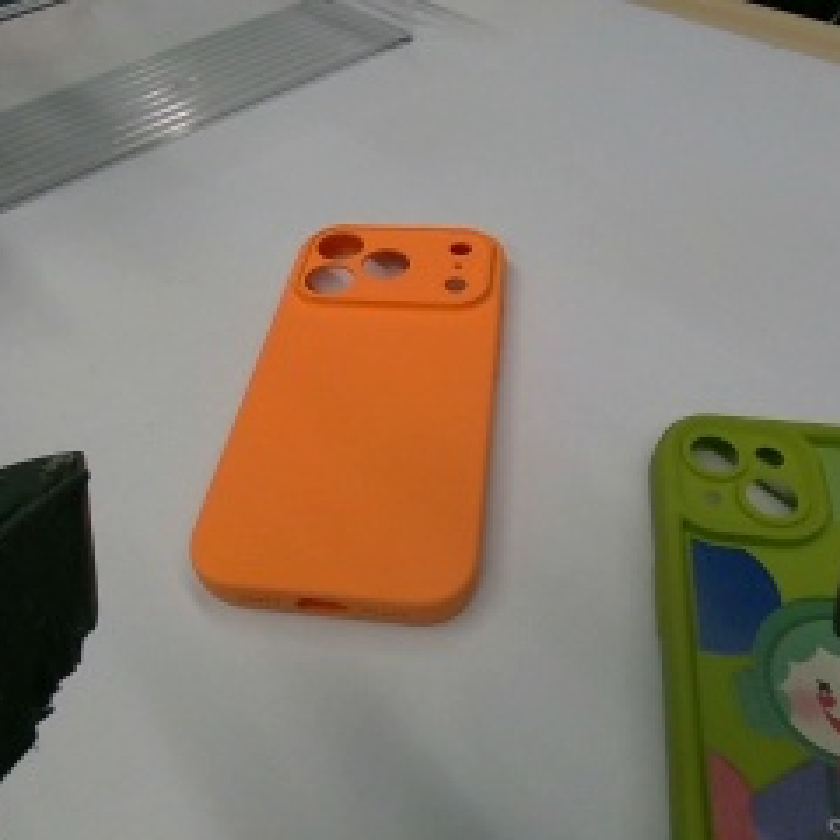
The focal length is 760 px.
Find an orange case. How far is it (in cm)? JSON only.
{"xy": [341, 519], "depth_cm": 19.7}
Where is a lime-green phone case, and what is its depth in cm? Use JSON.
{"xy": [803, 761], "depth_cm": 15.0}
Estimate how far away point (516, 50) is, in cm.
40.7
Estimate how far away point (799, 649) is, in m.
0.166
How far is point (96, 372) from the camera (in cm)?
25.9
